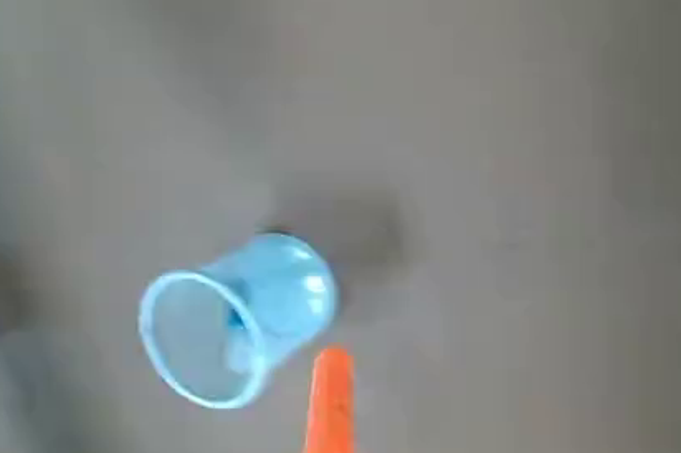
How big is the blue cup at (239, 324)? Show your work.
Physical span ≈ 13.0 cm
Edges: (151, 361), (336, 285)
Apparent span = sqrt((336 - 151)^2 + (361 - 285)^2) = 200 px
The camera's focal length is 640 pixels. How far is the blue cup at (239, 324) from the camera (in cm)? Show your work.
Depth = focal length * physical span / apparent span = 640 * 13.0 / 200 = 41.6 cm
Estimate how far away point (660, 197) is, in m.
0.342
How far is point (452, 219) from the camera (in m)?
0.395
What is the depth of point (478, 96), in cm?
36.5
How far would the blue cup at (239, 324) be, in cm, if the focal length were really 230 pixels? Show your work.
Depth = focal length * physical span / apparent span = 230 * 13.0 / 200 = 14.9 cm
